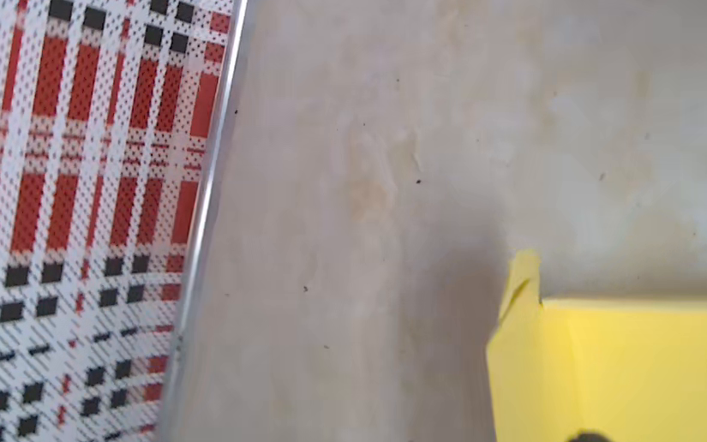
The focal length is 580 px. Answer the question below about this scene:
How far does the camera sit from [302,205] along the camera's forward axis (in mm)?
523

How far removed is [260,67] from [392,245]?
0.215 metres

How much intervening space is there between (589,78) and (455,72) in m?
0.091

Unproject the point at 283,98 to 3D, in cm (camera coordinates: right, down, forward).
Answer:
(-6.8, -11.0, 53.3)

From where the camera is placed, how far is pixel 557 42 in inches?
15.62

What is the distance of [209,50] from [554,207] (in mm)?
390

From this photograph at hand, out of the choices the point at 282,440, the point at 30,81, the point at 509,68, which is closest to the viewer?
the point at 509,68

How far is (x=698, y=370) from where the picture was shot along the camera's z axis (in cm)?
36.4

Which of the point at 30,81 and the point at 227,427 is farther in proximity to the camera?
the point at 227,427

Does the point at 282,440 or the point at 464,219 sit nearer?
the point at 464,219

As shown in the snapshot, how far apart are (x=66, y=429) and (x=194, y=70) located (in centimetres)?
37.3

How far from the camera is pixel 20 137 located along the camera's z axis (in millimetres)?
463

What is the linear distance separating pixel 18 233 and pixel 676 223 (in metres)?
0.497

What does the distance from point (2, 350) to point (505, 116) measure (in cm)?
46.8

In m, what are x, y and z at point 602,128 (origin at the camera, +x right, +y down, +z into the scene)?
(0.154, -0.058, 0.385)

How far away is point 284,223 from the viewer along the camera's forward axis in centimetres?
53.5

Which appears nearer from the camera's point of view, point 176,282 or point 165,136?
point 165,136

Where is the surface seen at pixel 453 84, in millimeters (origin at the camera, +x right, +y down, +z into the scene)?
(73, -98, 438)

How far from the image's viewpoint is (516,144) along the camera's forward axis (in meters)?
0.415

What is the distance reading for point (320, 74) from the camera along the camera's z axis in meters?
0.508

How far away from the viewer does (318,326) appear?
51.4cm

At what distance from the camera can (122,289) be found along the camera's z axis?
0.603 metres

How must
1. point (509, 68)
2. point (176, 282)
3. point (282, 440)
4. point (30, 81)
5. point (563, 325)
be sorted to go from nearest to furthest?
point (563, 325) → point (509, 68) → point (30, 81) → point (282, 440) → point (176, 282)
